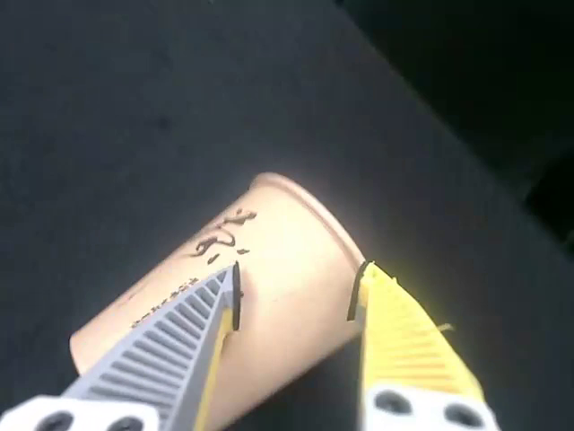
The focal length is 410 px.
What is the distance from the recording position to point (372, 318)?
4.08 inches

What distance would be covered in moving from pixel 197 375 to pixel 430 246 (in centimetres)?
15.1

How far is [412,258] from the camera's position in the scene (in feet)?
0.663

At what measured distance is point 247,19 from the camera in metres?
0.226

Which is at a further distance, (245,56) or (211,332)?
(245,56)

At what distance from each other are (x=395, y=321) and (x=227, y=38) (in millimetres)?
178

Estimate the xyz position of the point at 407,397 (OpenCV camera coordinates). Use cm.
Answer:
(2.4, 3.4, 7.5)

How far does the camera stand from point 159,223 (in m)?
0.189

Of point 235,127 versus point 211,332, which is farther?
point 235,127

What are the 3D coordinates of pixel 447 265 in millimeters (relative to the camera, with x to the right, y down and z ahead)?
(86, 28, 205)

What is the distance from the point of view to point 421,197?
214mm

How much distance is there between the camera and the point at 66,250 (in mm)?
180

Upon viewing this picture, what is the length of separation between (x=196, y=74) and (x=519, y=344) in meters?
0.210

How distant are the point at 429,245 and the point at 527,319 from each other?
6.1 centimetres

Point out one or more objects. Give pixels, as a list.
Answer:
- held cup [270,243]

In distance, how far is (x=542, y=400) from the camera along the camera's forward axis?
0.634 ft

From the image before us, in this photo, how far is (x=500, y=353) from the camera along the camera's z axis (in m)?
0.196
